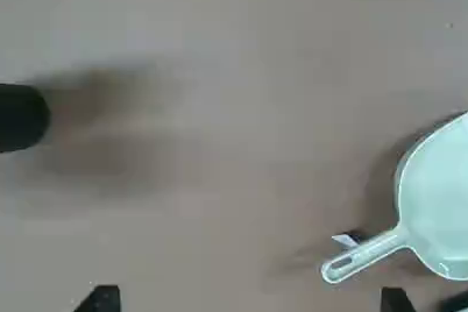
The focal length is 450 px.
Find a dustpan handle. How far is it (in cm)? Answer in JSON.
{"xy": [352, 261], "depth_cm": 63.0}
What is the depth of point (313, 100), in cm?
65.8
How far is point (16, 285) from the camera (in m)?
0.688
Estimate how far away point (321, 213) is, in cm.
67.5
